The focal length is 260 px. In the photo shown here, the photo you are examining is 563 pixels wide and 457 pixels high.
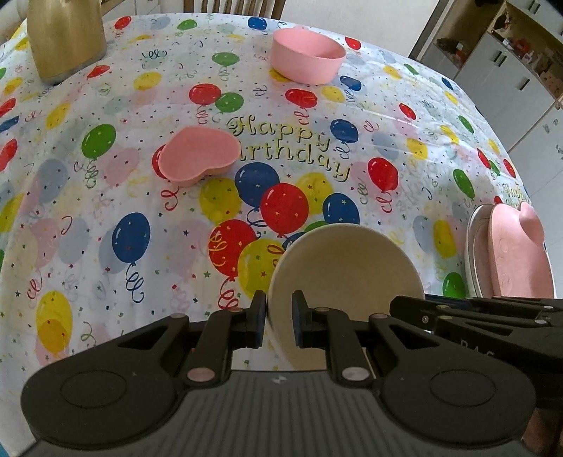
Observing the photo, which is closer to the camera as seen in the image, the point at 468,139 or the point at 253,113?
the point at 253,113

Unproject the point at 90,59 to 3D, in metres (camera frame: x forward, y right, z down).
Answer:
(0.279, -0.313, -0.292)

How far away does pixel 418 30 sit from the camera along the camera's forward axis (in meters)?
0.918

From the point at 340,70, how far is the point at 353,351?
455mm

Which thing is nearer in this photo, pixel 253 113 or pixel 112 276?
pixel 112 276

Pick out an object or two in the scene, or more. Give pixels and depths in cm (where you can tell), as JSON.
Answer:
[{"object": "pink heart-shaped dish", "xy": [199, 155], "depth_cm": 22.8}, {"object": "pink bowl", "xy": [306, 55]}, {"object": "bench", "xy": [243, 7]}, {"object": "cream plate", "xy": [347, 278], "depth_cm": 19.0}]

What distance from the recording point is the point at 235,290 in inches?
7.98

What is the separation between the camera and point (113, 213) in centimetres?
20.6

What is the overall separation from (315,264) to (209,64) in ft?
1.088

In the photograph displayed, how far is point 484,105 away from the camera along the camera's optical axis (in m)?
1.616

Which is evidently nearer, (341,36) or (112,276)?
(112,276)

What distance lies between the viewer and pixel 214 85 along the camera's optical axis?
30.2 centimetres

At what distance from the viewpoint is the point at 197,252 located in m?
0.208

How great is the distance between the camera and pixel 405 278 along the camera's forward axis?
174 millimetres

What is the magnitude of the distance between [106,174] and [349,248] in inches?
9.40

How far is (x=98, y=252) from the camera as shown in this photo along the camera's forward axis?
0.188 metres

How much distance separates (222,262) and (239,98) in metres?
0.213

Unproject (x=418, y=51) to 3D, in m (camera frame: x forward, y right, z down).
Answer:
(2.220, 1.655, -2.166)
